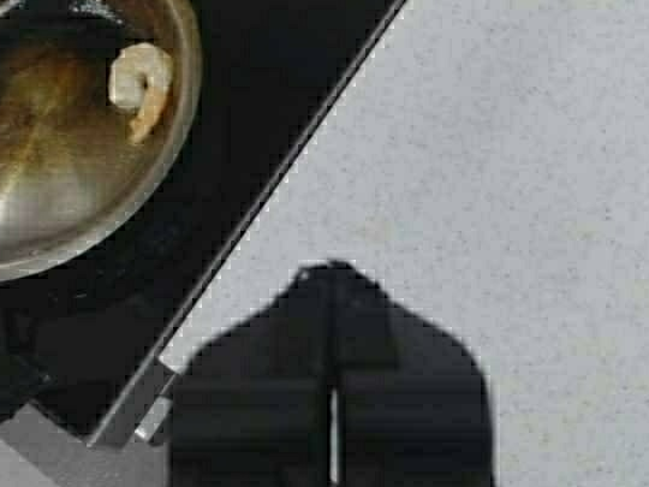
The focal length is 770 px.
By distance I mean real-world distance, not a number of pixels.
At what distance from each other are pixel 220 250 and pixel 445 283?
11.9 centimetres

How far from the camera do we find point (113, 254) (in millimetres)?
426

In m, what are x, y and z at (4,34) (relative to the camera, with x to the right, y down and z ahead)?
(-0.190, -0.124, 0.466)

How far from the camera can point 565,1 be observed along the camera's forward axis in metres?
0.411

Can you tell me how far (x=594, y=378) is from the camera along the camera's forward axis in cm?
36.4

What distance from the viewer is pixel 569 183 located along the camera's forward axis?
0.384m

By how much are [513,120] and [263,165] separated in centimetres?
13.4

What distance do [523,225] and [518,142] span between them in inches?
1.76

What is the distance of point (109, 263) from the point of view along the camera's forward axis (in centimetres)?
42.5

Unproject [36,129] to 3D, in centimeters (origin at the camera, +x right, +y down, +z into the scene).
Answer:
(-16.7, -6.7, 45.6)

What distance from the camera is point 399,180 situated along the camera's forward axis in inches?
15.67

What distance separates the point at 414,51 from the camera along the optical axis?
1.366 feet

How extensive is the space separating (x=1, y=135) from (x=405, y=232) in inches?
9.59

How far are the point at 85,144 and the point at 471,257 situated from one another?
0.749 ft

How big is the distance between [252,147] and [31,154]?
0.434 feet

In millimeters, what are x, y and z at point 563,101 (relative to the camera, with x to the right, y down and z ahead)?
(124, -74, 396)

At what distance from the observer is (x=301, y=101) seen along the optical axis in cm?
42.6

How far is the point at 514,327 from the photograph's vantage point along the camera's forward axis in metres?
0.374
